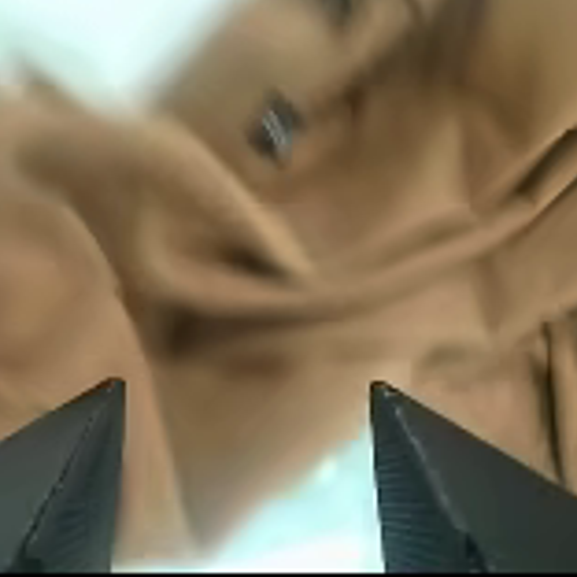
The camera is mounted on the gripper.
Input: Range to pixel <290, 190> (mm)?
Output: 306 mm.
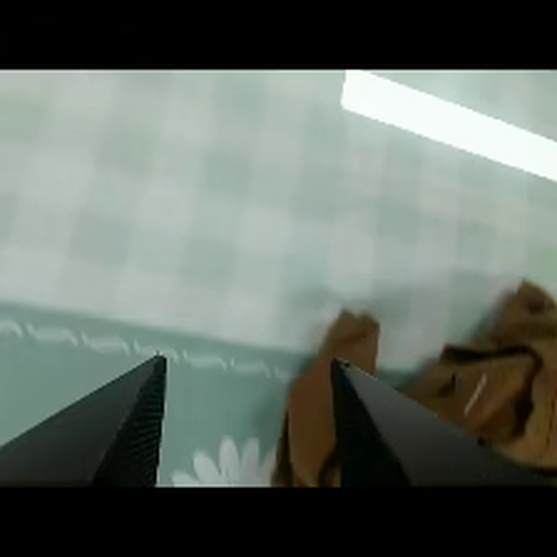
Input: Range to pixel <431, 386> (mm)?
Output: 454 mm.
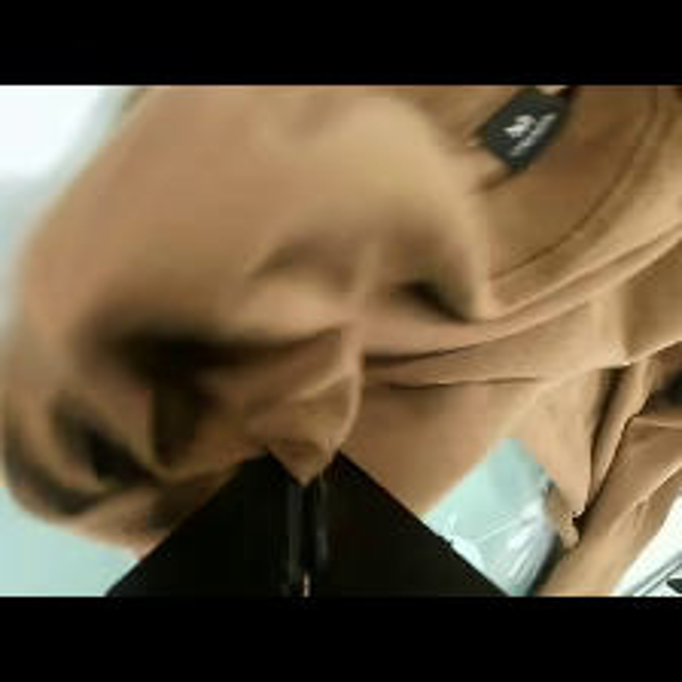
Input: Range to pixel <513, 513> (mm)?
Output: 354 mm.
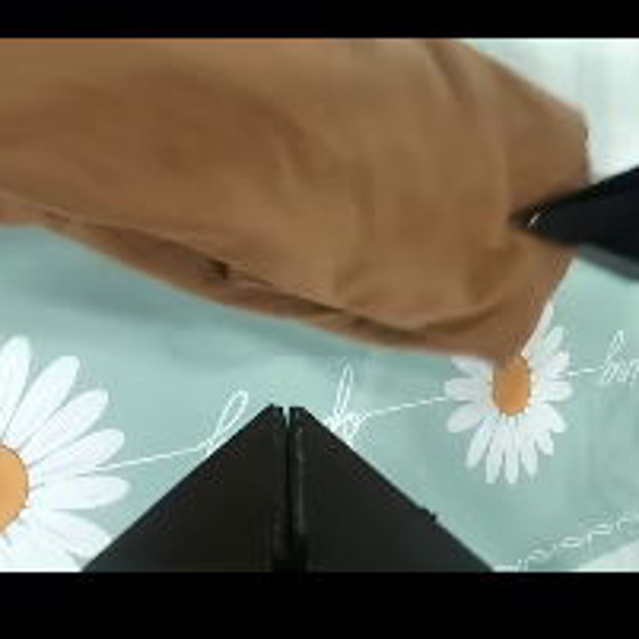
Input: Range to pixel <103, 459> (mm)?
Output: 311 mm.
